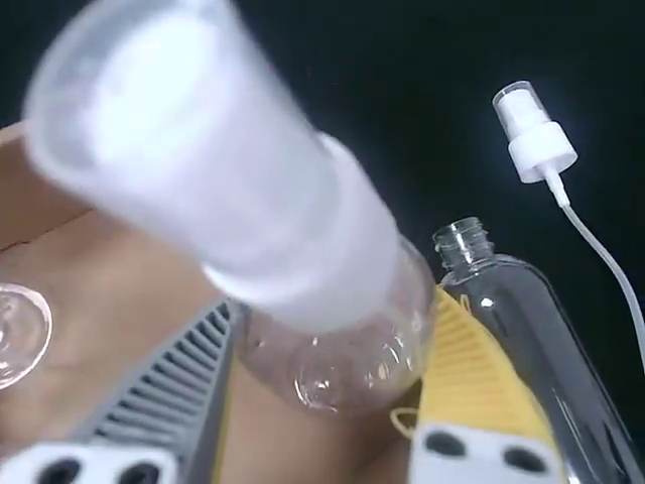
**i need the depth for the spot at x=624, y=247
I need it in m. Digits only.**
0.198

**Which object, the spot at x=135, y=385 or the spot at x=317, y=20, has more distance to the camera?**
spot at x=317, y=20

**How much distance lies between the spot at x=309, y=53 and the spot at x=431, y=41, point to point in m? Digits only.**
0.064

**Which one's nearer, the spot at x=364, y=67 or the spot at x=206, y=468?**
spot at x=206, y=468

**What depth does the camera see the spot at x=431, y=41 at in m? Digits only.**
0.238

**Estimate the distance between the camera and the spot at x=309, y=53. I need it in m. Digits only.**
0.231

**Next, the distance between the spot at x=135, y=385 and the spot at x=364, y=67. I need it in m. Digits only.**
0.190

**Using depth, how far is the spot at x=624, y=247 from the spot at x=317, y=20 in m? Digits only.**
0.181

